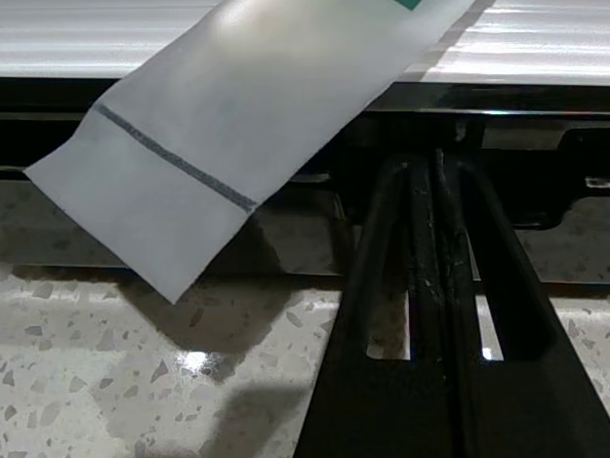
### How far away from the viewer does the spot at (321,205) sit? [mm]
Roughly 122 mm.

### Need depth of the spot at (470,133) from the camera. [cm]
The depth is 10.7 cm.

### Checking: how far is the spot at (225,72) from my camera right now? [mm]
It's roughly 101 mm from the lens.

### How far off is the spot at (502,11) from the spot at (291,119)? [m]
Somewhere around 0.049 m.

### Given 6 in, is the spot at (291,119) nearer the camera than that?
Yes.

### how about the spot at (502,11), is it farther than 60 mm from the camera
Yes.

